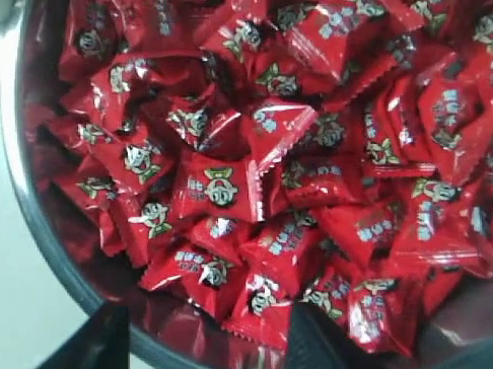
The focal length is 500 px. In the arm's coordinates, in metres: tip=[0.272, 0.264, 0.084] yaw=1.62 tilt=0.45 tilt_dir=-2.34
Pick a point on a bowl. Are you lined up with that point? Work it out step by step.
Bowl: pixel (487, 323)
Going straight down, the gripper lands at: (268, 281)
Gap right in the picture ~ 0.073 m
Gap up in the picture ~ -0.008 m
Picture right, in the arm's axes = (cos(yaw), sin(yaw)) = (cos(1.62), sin(1.62)) = (-0.049, 0.999)
Picture up, in the arm's axes = (-sin(yaw), cos(yaw)) = (-0.999, -0.049)
Move = gap right * picture right + gap up * picture up = 0.073 * (-0.049, 0.999) + (-0.008) * (-0.999, -0.049) = (0.004, 0.073) m
New position = tip + move = (0.272, 0.264) + (0.004, 0.073) = (0.276, 0.337) m
Distance to move = sqrt(0.004**2 + 0.073**2) = 0.073 m
Lined up (within 0.02 m)? 0.073 >= 0.02, so no
